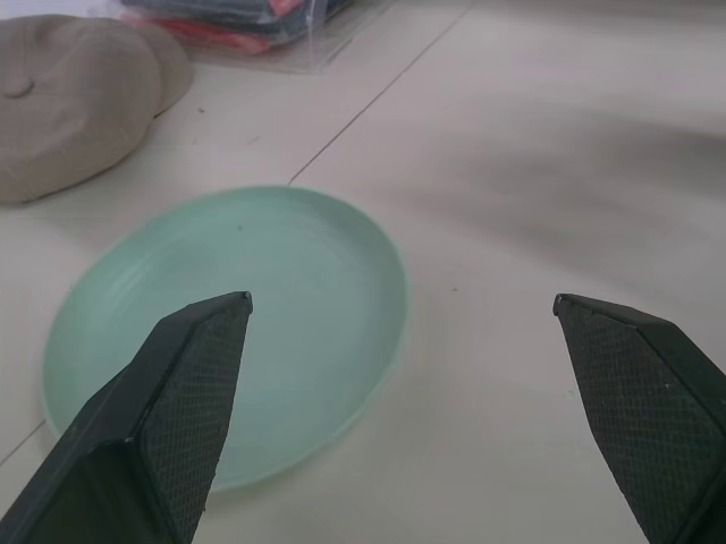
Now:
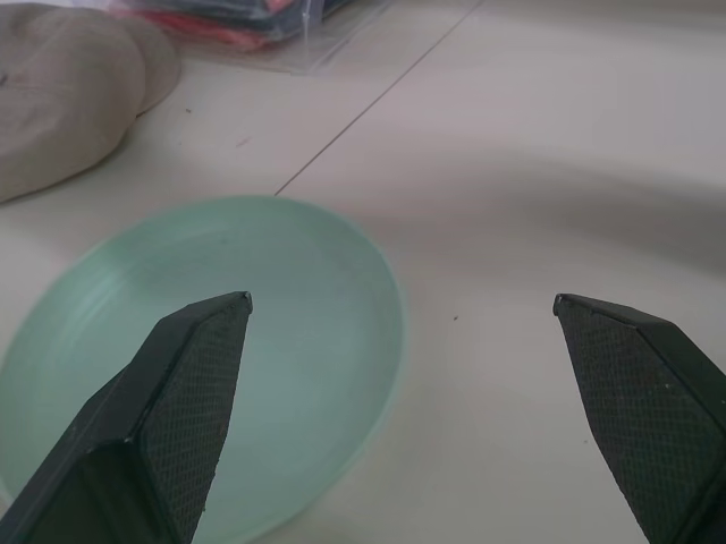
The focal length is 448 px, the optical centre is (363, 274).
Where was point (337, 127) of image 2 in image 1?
[342, 122]
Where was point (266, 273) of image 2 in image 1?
[280, 255]
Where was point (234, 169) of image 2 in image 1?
[246, 163]
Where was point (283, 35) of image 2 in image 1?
[288, 38]
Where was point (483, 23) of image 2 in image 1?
[479, 20]
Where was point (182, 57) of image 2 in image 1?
[193, 61]
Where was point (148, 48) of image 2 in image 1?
[162, 53]
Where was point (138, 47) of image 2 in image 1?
[154, 52]
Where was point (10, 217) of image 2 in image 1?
[42, 213]
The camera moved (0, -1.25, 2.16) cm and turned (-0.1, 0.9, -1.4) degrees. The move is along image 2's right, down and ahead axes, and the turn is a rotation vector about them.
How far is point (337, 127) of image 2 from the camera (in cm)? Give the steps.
Match in image 1: (342, 122)
Lens distortion: small
Without the rotation = (342, 122) rotated by (0.1, -0.9, 1.4) degrees = (339, 120)
Disparity in y = 120 − 127 = -7 px, too small to triangulate
Estimated depth ≈ 35.0 cm
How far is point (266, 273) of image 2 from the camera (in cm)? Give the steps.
Match in image 1: (280, 255)
Lens distortion: small
Without the rotation = (280, 255) rotated by (0.1, -0.9, 1.4) degrees = (273, 252)
Disparity in y = 252 − 273 = -21 px
Pixels from centre = 252 − 274 = -22 px
Depth = (focal length × move down − pixels from centre × move ahead) / disparity = (448 × (-1.25) − (-22) × 2.16) / (-21) = (-560 − (-47.52)) / (-21) = -512.48 / (-21) = 24.4 cm
